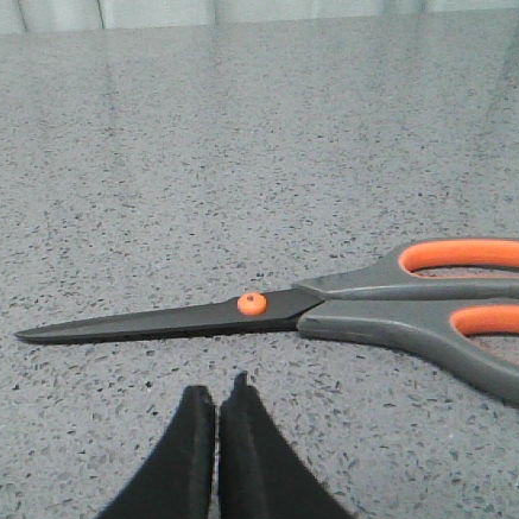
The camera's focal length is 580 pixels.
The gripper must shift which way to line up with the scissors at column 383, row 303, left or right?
right

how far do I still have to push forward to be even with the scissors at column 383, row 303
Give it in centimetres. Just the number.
8.1

